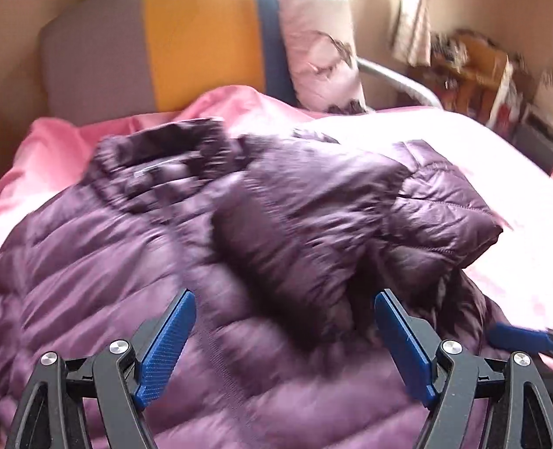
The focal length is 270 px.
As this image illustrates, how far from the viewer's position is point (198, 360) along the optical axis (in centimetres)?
14.0

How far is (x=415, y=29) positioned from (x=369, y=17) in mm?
262

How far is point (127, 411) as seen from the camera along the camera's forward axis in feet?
0.148

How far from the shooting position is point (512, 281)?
196 millimetres

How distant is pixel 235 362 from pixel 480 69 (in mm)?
2174

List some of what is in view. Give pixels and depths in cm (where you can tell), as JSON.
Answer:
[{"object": "pink pillow", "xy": [321, 53], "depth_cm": 73.0}, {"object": "pink bedspread", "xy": [527, 202]}, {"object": "cluttered shelf", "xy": [474, 71], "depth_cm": 124.8}, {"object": "purple quilted puffer jacket", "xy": [111, 281], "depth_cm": 17.3}]

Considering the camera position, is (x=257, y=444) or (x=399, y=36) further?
(x=399, y=36)

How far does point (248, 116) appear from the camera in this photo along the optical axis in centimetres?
67.2

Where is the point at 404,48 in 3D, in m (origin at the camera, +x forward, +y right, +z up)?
(1.150, 0.706, 0.992)

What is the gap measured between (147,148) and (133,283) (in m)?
0.181

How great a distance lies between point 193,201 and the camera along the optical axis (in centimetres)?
24.2

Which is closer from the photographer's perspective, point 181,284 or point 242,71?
point 181,284

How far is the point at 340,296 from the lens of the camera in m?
0.137

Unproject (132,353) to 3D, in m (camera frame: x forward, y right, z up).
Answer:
(0.068, -0.045, -0.040)

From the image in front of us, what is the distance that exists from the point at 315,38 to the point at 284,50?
11.3 centimetres

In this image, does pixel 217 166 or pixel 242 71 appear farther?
pixel 242 71

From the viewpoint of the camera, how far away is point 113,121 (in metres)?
0.642

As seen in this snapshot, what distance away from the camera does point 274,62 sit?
30.39 inches
